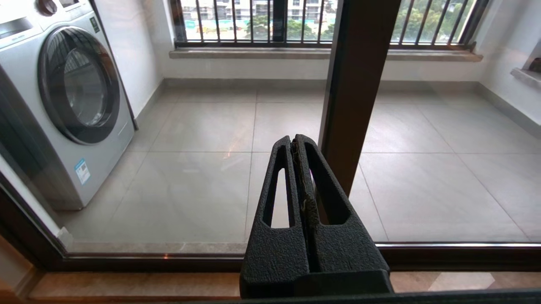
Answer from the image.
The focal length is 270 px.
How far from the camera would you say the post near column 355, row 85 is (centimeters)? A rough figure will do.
About 52 centimeters from the camera.

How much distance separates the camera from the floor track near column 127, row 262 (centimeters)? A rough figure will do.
That's 101 centimeters.

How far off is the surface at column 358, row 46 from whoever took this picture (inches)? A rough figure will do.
Close to 19 inches.

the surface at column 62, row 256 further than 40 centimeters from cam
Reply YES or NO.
YES

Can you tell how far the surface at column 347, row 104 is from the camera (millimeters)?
Looks like 544 millimeters.

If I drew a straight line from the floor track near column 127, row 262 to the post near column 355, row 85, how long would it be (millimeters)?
I get 1013 millimeters.

